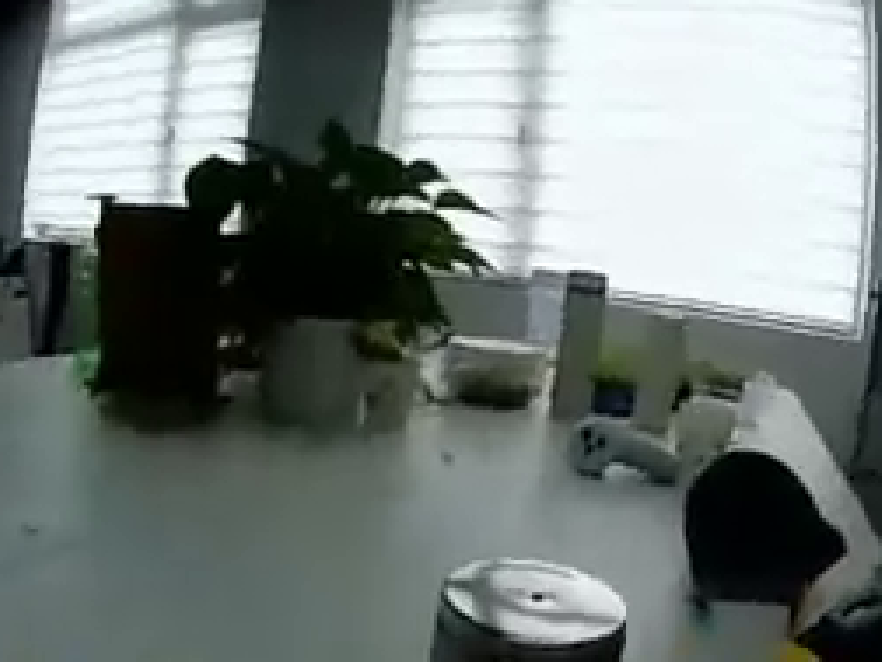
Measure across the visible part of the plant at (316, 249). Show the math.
Physical span ≈ 32.0 cm
Opposite edges: (225, 279), (472, 199)
Apparent span = sqrt((472 - 225)^2 + (279 - 199)^2) = 260 px
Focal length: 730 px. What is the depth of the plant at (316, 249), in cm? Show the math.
Distance = focal length * physical span / apparent span = 730 * 32.0 / 260 = 89.8 cm
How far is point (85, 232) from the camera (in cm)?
368.7
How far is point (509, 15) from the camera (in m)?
2.451
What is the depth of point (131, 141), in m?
3.489
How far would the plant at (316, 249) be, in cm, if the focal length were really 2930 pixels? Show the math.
Distance = focal length * physical span / apparent span = 2930 * 32.0 / 260 = 360.6 cm
